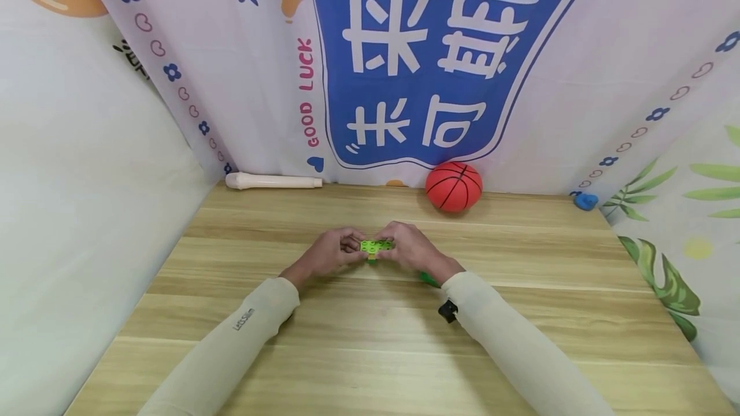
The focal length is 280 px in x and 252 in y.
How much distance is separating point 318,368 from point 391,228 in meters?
0.279

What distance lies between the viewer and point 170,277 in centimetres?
54.4

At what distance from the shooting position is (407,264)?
1.546 feet

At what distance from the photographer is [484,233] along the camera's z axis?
63.7cm

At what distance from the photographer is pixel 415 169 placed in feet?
2.287

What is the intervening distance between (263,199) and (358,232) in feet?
0.966

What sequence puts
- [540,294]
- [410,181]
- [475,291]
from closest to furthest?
[475,291] → [540,294] → [410,181]

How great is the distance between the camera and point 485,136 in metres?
0.617

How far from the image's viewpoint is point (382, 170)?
2.321ft

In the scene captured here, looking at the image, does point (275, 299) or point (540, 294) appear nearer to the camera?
point (275, 299)

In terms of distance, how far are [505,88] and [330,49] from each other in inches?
12.93

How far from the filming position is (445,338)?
490 mm

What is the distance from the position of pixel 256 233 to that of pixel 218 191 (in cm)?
18.7

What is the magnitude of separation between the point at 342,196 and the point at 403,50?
15.59 inches

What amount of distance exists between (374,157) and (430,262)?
325 millimetres

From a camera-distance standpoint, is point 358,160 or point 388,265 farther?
point 358,160

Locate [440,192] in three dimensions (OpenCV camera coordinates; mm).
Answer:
(138, -40, 627)

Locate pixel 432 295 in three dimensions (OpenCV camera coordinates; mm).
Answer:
(106, 190, 549)

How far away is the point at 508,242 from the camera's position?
62.4 centimetres

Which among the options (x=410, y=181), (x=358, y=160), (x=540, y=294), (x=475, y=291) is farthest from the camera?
(x=410, y=181)

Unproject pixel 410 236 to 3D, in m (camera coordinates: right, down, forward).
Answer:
(0.054, 0.054, 0.483)

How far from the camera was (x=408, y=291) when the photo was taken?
1.802 ft
